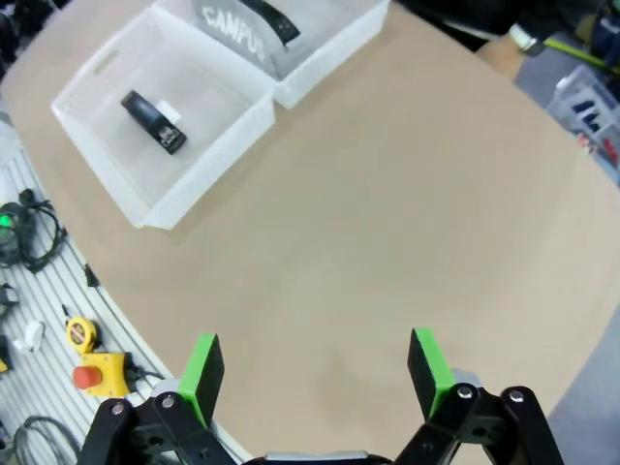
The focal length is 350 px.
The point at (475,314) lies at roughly 36.5 cm from the camera.
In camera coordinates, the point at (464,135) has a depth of 40.4 cm.
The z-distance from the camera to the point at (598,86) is 122.4 cm.
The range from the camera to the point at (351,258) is 39.1 cm.
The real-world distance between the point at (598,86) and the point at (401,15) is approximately 159.3 cm.
